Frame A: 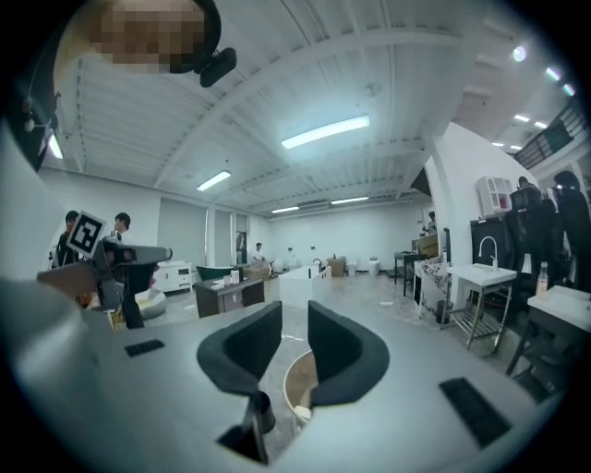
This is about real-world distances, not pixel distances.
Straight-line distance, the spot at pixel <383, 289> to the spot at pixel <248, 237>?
about 4.75m

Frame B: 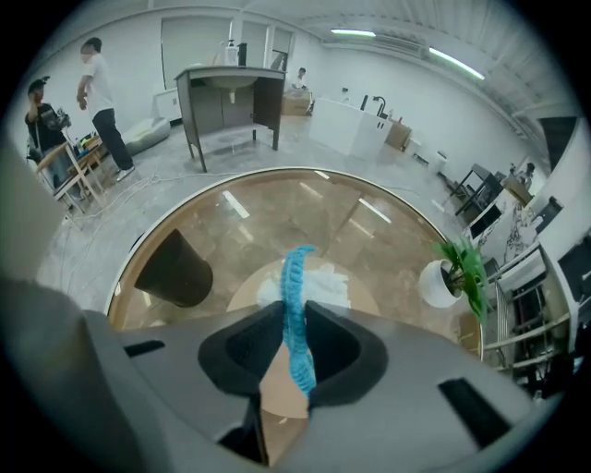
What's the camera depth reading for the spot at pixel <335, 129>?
about 1.41m

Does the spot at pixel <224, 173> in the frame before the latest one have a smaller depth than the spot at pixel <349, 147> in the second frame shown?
no

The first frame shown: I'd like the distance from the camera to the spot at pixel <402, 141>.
about 1.81m

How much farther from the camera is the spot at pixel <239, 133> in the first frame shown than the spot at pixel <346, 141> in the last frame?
0.35m

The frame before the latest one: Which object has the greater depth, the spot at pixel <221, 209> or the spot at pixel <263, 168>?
the spot at pixel <221, 209>

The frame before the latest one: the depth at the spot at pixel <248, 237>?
about 5.30m

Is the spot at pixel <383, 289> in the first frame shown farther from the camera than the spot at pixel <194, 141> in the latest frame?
yes

